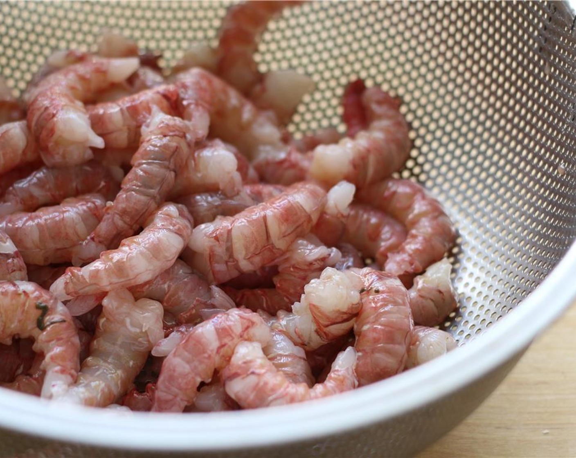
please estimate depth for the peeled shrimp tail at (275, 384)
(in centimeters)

33.6 centimeters

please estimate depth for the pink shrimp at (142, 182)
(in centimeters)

39.0 centimeters

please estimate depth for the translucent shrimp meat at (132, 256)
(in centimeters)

36.4 centimeters

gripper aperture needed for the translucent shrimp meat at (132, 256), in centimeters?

1.5 centimeters

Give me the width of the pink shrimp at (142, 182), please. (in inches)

0.6 inches

